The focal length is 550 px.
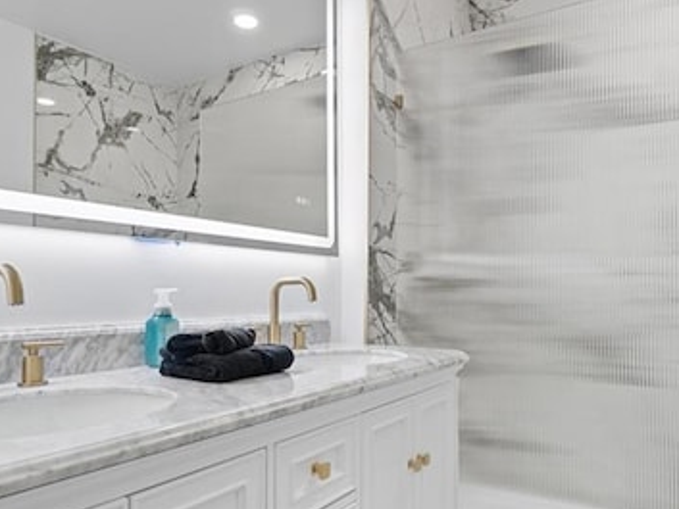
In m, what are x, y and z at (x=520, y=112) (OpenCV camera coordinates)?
(0.67, -0.52, 2.03)

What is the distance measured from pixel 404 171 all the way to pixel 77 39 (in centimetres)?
135

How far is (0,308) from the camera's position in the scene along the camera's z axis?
1052mm

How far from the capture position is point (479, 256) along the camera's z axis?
6.92 ft

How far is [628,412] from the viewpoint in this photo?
1.77 m

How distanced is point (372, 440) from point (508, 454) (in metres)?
1.12

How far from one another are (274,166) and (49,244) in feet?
2.48

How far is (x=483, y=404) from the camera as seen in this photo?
2.11 meters

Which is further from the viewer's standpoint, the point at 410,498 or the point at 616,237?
the point at 616,237

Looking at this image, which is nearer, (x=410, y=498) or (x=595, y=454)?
(x=410, y=498)

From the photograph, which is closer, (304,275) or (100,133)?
(100,133)

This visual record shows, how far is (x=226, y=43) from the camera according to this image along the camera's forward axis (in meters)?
1.58

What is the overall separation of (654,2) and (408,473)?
1.62 m

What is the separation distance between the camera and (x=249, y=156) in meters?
1.64

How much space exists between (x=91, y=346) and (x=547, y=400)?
154cm

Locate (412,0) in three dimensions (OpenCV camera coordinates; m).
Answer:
(0.32, -1.07, 2.40)

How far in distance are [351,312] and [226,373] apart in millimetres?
995

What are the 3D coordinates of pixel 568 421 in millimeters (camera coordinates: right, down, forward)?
(816, 597, 1906)

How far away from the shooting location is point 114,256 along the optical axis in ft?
4.14

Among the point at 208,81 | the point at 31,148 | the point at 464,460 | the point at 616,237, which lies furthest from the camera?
the point at 464,460

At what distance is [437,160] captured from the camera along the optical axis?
225cm

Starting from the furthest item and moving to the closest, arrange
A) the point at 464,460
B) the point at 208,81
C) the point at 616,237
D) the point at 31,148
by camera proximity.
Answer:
the point at 464,460, the point at 616,237, the point at 208,81, the point at 31,148

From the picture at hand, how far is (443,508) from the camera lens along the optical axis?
4.71 feet
